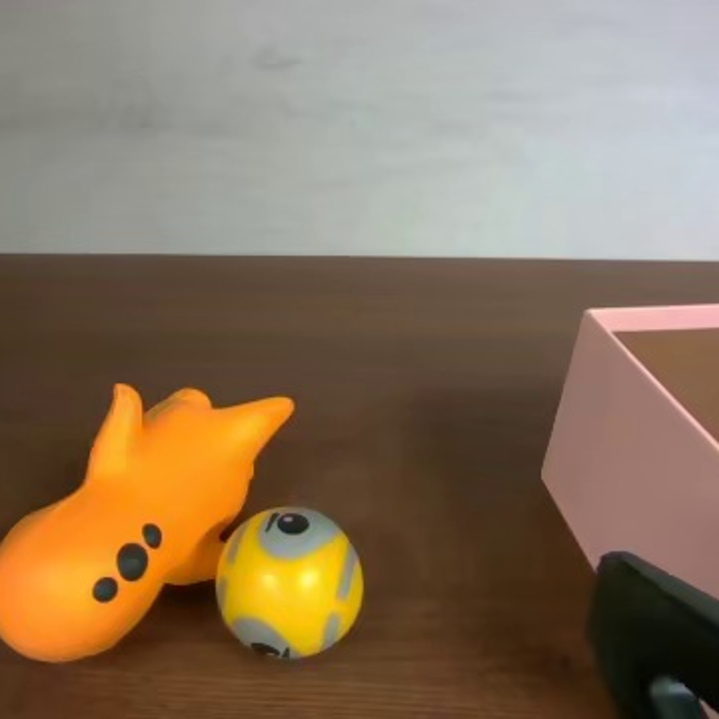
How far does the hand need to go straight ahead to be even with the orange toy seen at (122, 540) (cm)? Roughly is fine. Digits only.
12
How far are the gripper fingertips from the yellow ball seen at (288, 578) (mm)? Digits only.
146
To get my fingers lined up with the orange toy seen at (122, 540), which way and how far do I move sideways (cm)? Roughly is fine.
left 6
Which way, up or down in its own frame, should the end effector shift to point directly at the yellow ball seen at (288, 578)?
down
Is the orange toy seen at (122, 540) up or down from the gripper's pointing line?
down
